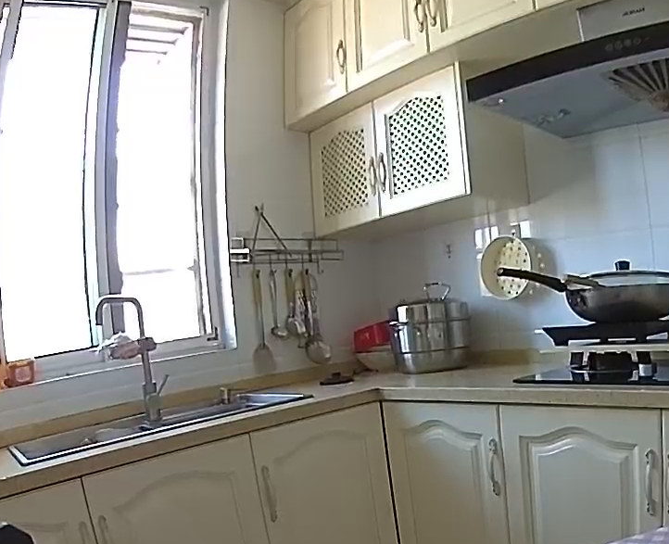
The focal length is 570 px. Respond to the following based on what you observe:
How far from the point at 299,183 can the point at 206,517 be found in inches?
54.35

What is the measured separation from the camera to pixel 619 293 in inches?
49.52

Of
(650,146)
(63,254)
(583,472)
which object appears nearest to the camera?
(583,472)

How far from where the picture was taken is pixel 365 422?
1.547 meters

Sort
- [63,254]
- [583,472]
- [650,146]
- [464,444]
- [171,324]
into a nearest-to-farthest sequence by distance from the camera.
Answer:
[583,472]
[464,444]
[650,146]
[63,254]
[171,324]

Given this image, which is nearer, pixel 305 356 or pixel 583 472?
pixel 583 472

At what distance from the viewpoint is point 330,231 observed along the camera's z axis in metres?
2.197

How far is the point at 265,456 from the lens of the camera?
133.3 centimetres

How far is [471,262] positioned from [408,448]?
798 mm

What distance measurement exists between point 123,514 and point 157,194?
1.276 meters

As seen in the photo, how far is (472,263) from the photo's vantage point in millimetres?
2039

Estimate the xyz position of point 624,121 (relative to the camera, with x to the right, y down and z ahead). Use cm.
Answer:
(84.1, -50.4, 155.9)

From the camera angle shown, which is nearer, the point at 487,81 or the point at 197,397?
the point at 487,81

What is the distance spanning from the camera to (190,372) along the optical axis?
1862mm

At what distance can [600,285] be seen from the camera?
127.8 cm

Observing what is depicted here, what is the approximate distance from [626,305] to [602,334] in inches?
3.73

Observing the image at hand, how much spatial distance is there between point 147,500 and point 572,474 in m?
0.943

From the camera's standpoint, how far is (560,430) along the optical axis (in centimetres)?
114.4

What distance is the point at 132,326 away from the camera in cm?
180.5

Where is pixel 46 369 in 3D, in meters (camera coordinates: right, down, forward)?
(-0.917, 0.237, 1.623)

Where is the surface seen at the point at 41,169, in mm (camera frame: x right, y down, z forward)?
(-1016, -404, 1768)

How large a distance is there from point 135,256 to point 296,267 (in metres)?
0.611

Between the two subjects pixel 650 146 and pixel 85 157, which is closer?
pixel 650 146
